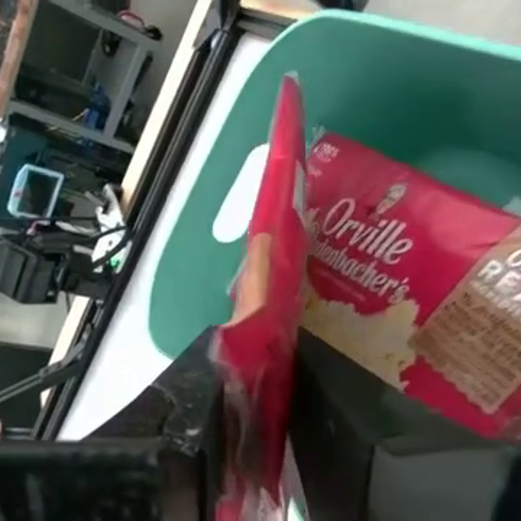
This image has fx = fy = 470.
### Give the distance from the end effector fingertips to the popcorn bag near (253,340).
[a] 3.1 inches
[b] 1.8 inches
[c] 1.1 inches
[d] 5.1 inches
c

